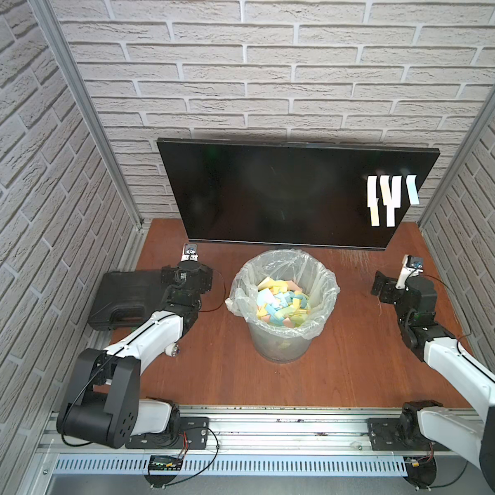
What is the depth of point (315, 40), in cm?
76.7
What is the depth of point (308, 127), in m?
0.952
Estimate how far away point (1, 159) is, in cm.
60.6
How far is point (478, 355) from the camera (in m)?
0.946
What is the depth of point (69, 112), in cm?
82.9
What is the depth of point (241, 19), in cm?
73.1
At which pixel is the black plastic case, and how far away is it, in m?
(122, 295), 0.932 m
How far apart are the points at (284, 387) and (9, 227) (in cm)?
76.1
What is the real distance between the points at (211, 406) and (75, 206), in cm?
68.4
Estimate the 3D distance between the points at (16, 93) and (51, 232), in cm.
31.3
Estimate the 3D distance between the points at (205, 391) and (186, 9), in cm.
97.7
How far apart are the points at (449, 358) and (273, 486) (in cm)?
49.1
